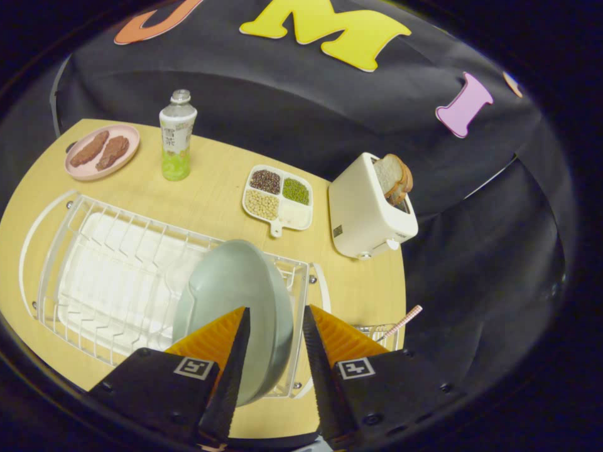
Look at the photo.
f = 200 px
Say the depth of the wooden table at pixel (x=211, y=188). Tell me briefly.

0.405 m.

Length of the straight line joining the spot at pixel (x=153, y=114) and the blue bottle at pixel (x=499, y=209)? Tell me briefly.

This photo doesn't show any blue bottle.

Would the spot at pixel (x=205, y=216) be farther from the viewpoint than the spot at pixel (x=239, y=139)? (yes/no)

No

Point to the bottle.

(x=176, y=135)

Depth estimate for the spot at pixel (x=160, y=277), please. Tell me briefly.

Depth: 0.249 m.

